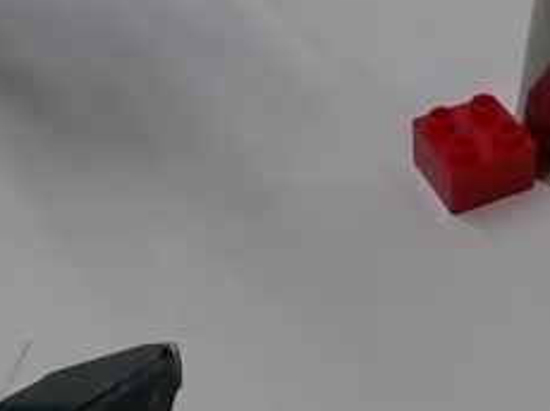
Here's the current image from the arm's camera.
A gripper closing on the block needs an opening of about 0.038 m.
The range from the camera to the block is 0.298 m.
